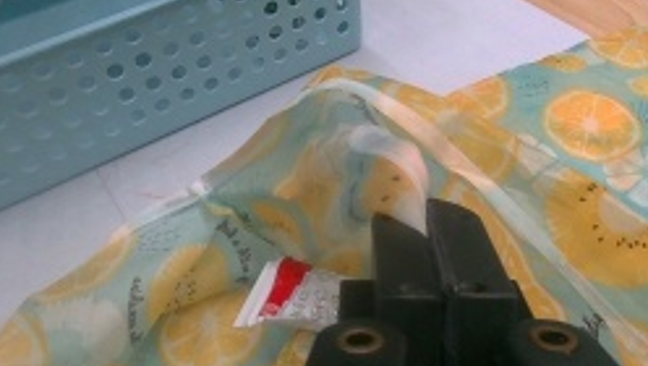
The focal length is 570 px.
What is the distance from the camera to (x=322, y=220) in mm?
193

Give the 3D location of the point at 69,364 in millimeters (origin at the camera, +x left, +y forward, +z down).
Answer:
(92, 209, 66)

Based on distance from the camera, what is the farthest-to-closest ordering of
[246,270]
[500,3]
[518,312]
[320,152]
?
[500,3], [246,270], [320,152], [518,312]

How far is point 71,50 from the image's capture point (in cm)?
27.7

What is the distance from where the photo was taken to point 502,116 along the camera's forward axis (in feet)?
1.008

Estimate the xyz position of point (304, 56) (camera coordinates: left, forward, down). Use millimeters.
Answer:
(11, 349, -76)

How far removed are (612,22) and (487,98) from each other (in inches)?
6.04

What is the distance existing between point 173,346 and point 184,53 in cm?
15.2

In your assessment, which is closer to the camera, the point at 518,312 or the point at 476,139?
the point at 518,312

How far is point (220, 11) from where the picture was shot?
0.303 m

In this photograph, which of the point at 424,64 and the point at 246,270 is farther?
the point at 424,64

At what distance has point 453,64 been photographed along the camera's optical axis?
1.163 feet

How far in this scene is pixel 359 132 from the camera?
0.166m

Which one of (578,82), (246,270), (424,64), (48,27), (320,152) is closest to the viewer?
(320,152)

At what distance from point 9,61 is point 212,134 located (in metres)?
0.106

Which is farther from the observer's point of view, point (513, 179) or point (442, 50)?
point (442, 50)

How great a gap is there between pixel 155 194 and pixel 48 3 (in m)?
0.229

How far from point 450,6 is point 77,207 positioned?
271 mm

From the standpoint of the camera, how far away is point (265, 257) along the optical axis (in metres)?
0.243

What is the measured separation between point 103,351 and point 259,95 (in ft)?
0.609

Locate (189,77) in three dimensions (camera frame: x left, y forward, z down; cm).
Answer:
(7.2, 31.9, -5.7)

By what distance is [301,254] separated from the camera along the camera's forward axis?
0.221m

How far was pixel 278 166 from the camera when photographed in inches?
8.02
